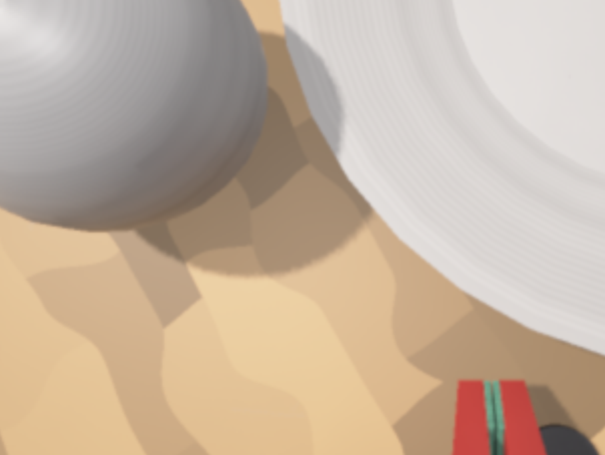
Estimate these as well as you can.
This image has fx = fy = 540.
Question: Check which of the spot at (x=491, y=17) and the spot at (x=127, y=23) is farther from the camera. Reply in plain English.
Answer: The spot at (x=491, y=17) is farther.

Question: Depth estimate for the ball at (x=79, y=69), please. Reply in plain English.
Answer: The camera is 9.8 centimetres from the ball at (x=79, y=69).

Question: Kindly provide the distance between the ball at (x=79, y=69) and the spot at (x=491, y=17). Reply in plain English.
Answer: ~10.6 centimetres

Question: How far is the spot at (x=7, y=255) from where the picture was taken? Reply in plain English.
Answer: Depth: 16.7 centimetres.

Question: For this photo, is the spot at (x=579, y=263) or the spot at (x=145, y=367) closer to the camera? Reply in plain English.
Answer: The nearer one is the spot at (x=579, y=263).

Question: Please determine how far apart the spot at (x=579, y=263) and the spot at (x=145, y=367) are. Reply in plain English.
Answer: Estimated: 11.5 centimetres.

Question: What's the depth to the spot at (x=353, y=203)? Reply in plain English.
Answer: I'd say 15.1 centimetres.

